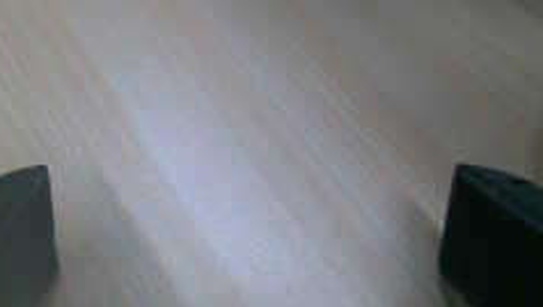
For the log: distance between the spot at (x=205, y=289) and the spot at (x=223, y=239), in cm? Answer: 1.1
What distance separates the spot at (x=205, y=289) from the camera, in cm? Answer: 9.9
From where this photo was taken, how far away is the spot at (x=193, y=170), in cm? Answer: 11.2
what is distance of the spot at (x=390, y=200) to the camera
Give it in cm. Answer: 11.4
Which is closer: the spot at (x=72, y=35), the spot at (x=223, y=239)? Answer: spot at (x=223, y=239)
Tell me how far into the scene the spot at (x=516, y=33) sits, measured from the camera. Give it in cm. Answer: 14.2
